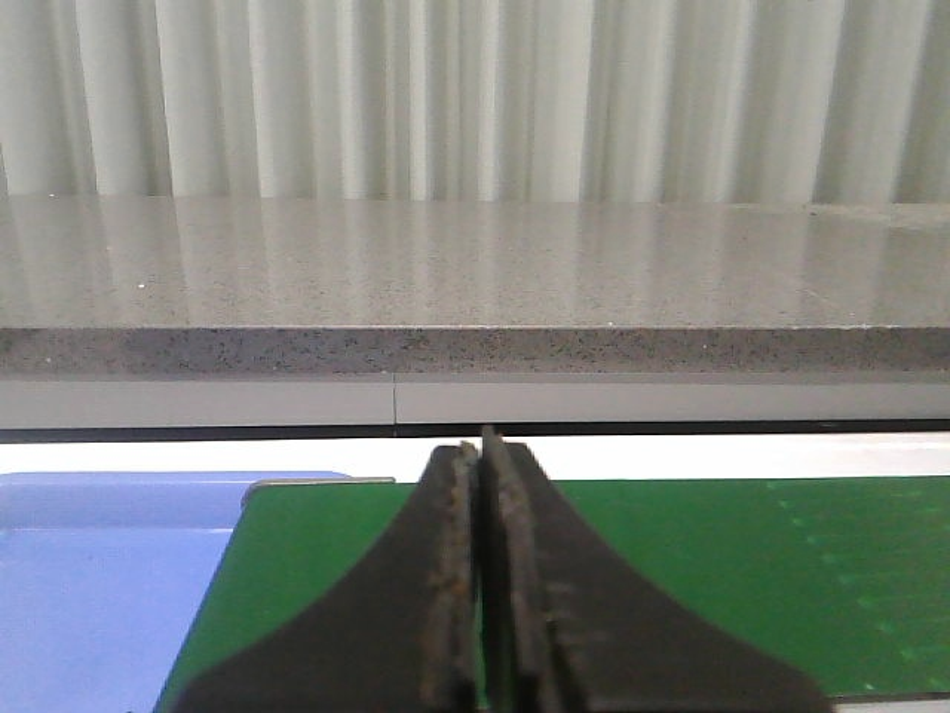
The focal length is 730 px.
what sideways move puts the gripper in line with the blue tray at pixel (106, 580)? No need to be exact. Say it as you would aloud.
two hundred five millimetres left
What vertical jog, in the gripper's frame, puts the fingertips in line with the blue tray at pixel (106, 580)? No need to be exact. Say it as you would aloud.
two hundred eight millimetres down
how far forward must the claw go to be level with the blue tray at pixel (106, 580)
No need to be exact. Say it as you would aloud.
two hundred forty-six millimetres
